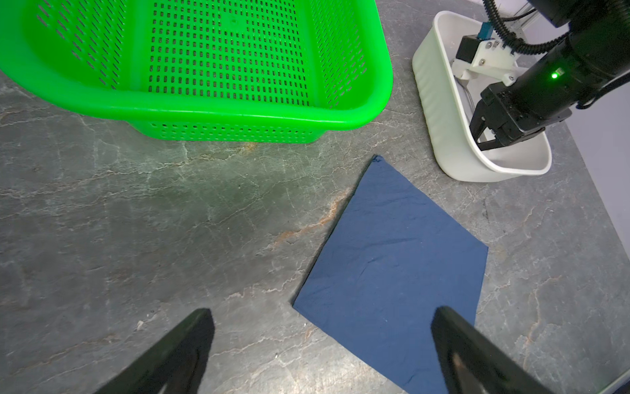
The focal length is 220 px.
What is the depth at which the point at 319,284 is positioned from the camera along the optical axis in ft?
0.743

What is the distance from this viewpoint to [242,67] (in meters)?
0.263

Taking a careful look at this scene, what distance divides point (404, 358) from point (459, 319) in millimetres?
198

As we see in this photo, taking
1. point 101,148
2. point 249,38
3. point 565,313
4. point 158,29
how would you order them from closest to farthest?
point 101,148 < point 158,29 < point 249,38 < point 565,313

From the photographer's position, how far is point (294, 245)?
0.762 ft

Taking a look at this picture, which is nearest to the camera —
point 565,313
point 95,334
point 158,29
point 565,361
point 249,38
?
point 95,334

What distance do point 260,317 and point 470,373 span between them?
177mm

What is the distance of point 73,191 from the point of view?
0.189 meters

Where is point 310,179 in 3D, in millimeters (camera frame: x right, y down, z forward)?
(-5, -18, 258)

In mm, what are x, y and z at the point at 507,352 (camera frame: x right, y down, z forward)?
(239, 180, 276)

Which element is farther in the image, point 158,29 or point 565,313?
point 565,313

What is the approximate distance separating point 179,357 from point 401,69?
420mm

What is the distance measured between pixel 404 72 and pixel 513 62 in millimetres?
139

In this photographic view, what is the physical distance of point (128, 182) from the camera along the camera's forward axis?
20.2 cm

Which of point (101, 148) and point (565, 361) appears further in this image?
point (565, 361)

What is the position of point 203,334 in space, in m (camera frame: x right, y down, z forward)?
(-0.046, 0.053, 0.095)

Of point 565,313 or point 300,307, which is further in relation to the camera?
point 565,313

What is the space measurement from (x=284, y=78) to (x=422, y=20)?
33.4 centimetres

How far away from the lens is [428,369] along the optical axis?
0.238 meters

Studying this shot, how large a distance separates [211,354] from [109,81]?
0.765 feet

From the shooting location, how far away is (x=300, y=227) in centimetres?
23.9

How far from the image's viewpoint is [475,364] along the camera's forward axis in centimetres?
6.2

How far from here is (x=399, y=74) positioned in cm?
35.8
